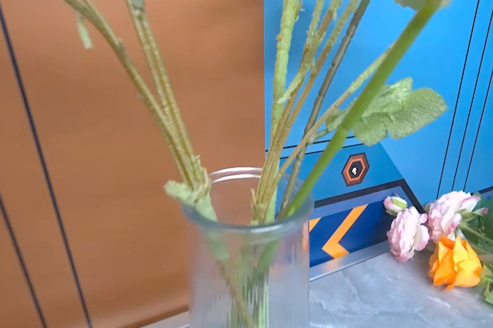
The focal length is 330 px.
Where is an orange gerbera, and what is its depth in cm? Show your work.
Pixel: (454, 261)
Edges: (454, 286), (458, 238)
Size in the image = √((458 − 454)² + (286 − 238)²) = 48 px
Real size ≈ 5.4 cm
Distance = focal length × real size / size in the image = 330 × 5.4 / 48 = 37.1 cm
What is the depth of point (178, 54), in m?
0.294
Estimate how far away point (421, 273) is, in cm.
42.9
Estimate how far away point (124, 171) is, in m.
0.307
